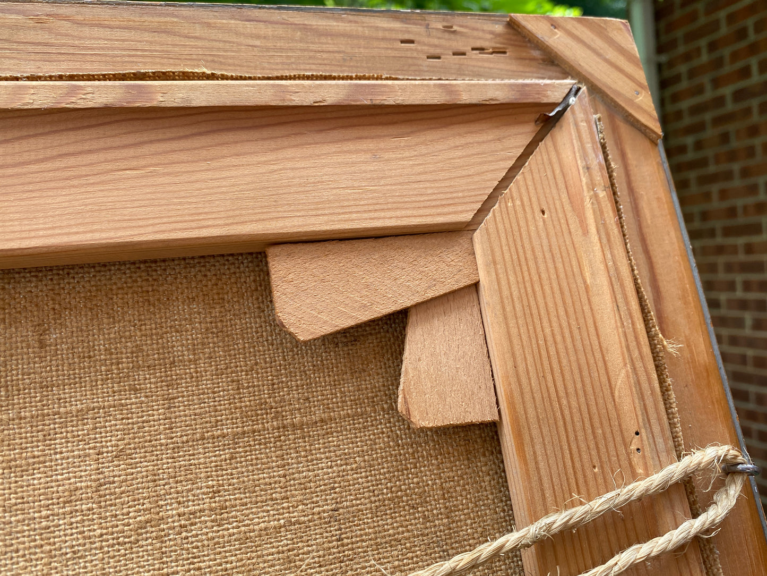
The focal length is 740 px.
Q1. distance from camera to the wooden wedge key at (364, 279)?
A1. 16.5 centimeters

